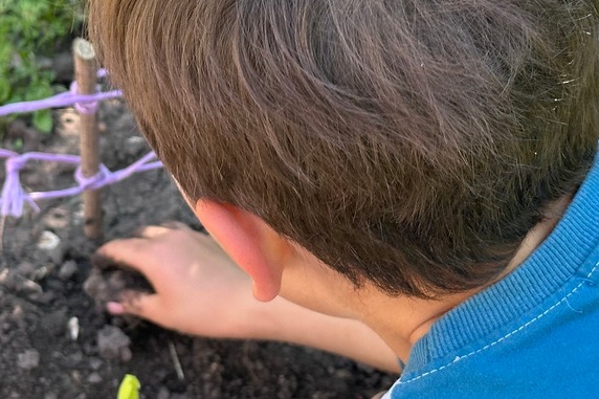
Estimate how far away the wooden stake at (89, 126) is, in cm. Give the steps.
Opposite edges: (84, 39), (95, 241)
Actual span ≈ 12.7 cm
Apparent span = √((95 − 84)² + (241 − 39)²) = 202 px
Focal length ≈ 1140 px
Depth = focal length × actual span ÷ apparent span = 1140 × 12.7 ÷ 202 = 71.7 cm
